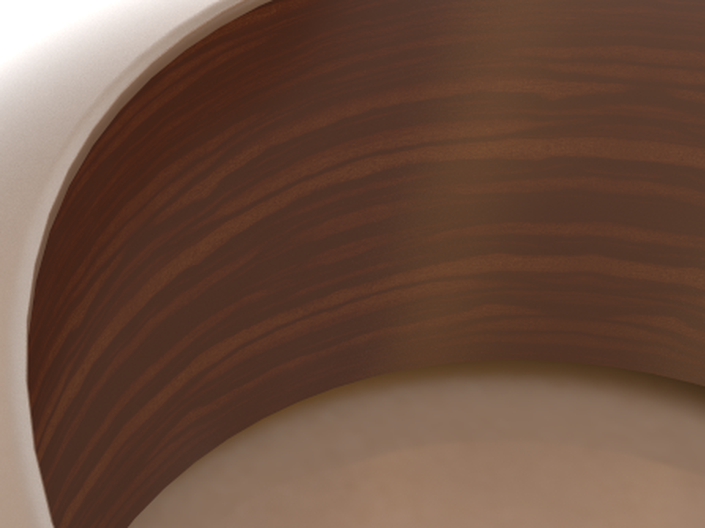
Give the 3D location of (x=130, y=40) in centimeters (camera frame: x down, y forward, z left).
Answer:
(-21, 132, 21)

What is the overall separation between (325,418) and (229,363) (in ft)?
1.10

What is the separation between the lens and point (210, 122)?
4.93ft

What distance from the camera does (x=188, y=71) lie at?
1415 millimetres

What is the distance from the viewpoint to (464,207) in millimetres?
1921

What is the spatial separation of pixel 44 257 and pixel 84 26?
26cm

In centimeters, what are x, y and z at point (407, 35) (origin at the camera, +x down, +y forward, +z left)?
(-27, 168, -7)

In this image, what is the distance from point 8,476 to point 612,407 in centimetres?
149

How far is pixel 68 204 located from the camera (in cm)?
124

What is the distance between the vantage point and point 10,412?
3.06 feet

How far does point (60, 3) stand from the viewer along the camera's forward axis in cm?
135

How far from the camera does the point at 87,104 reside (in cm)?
123

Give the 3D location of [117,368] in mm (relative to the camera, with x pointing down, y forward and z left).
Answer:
(116, 1552, 262)

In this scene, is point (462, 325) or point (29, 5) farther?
point (462, 325)

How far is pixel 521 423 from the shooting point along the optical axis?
2.18 meters

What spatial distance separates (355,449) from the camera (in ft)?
6.82

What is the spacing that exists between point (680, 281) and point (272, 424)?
2.09 feet

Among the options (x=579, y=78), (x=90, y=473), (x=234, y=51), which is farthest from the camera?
(x=579, y=78)

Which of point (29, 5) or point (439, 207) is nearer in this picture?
point (29, 5)

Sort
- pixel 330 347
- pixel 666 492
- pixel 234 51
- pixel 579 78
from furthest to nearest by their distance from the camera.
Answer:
pixel 666 492 > pixel 330 347 > pixel 579 78 > pixel 234 51

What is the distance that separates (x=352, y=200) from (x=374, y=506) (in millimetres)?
470

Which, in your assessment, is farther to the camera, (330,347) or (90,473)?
(330,347)

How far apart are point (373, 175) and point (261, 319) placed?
0.78ft
